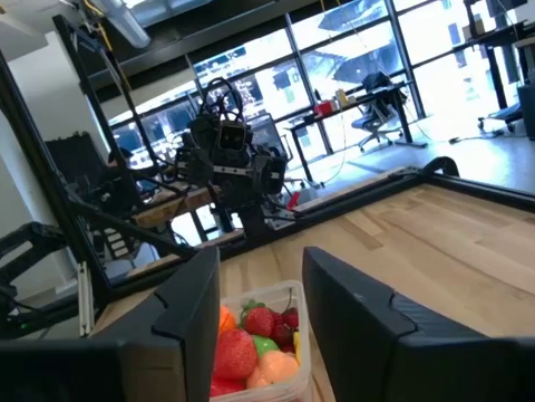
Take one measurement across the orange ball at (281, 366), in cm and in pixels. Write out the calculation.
Real size ≈ 3.5 cm
Opposite edges: (259, 366), (298, 366)
Apparent size = 298 - 259 = 39 px
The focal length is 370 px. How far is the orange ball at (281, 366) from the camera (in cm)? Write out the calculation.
Distance from the camera = focal length · real size / apparent size = 370 · 3.5 / 39 = 33.2 cm
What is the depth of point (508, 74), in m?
3.502
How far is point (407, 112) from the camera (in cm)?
426.2
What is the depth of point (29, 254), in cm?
79.8
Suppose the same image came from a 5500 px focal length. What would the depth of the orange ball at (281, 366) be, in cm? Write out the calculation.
Distance from the camera = focal length · real size / apparent size = 5500 · 3.5 / 39 = 493.6 cm
